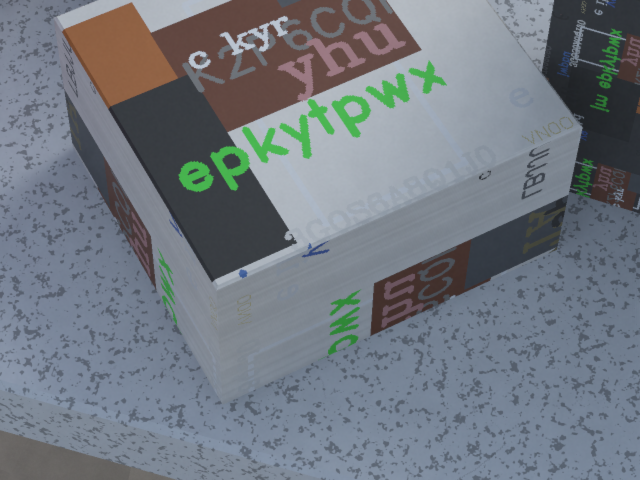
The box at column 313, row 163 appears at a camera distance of 20.9 inches.
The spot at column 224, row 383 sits 21.7 inches from the camera.
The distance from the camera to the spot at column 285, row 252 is 20.3 inches.
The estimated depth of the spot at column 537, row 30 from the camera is 25.0 inches.
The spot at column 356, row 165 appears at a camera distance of 20.9 inches.
